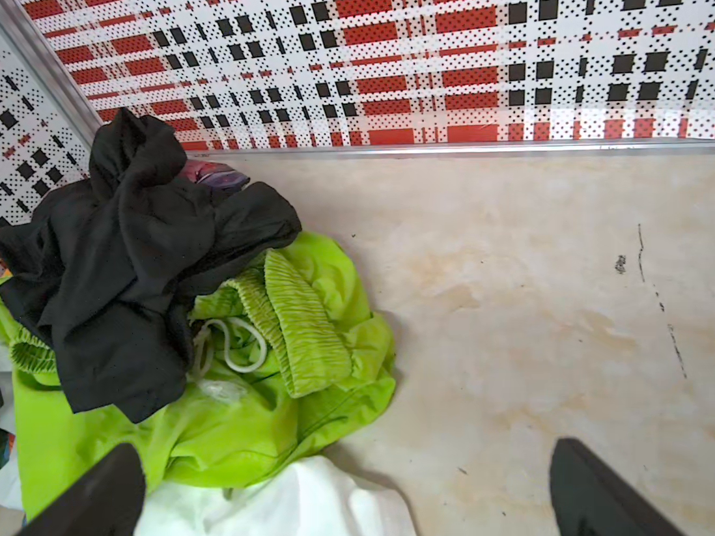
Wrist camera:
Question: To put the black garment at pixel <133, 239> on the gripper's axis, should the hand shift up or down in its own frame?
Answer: Down

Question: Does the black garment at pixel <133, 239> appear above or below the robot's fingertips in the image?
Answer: Above

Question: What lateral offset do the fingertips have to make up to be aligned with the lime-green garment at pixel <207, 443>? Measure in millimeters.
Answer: Left: 93 mm

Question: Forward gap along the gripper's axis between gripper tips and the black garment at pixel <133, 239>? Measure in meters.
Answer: Approximately 0.199 m

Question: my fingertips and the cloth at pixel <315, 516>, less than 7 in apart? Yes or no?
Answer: No

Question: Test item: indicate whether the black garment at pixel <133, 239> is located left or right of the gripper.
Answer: Left

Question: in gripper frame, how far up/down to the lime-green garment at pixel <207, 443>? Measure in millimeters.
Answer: Down: 170 mm

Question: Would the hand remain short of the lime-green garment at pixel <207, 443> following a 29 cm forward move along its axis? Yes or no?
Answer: No

